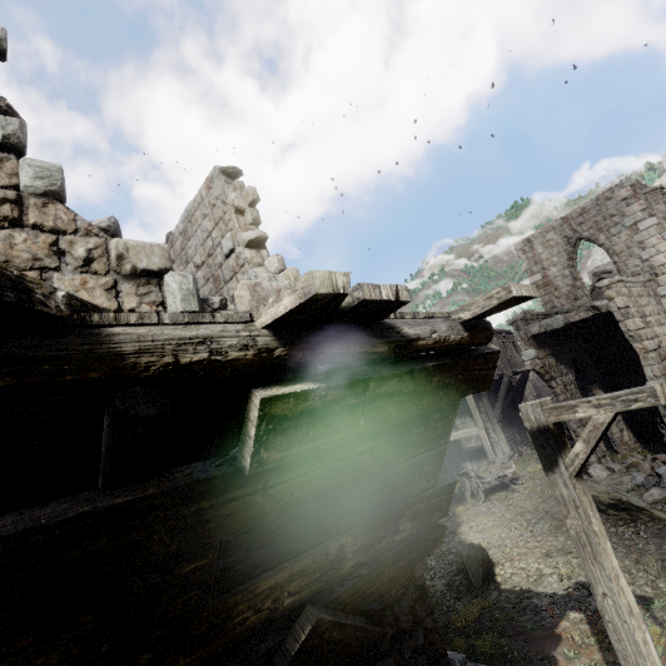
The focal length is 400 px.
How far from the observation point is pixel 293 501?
2798 millimetres

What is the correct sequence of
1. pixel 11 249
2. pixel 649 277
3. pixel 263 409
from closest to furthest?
pixel 263 409, pixel 11 249, pixel 649 277

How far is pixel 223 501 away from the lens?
237 cm

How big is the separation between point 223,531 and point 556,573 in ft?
37.3

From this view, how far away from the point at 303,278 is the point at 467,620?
37.6 ft

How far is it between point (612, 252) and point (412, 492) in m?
19.6

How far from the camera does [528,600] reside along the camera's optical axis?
10024 mm

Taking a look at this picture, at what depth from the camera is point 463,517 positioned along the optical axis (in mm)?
17902

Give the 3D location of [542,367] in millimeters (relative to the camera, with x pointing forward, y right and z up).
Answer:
(16048, 8273, -1317)

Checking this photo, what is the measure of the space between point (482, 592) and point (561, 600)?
206 cm

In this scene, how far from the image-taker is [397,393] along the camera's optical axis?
3.10 meters

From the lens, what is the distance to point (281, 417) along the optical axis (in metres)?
2.28

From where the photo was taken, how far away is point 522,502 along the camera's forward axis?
1667 centimetres

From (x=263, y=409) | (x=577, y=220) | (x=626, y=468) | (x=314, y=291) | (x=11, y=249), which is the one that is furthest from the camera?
(x=577, y=220)

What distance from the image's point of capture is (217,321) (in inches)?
81.6

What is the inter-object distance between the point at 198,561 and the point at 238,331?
4.58 ft

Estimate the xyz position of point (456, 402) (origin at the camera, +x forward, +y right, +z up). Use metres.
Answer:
(3.99, 1.20, -0.67)

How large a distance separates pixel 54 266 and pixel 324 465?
9.73 feet

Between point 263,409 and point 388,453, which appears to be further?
point 388,453

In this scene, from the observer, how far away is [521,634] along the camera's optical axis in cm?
898

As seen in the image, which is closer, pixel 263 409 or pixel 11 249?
pixel 263 409

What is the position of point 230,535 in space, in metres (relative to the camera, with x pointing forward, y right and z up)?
(2.50, -0.62, -1.21)

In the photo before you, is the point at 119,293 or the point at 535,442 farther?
the point at 535,442
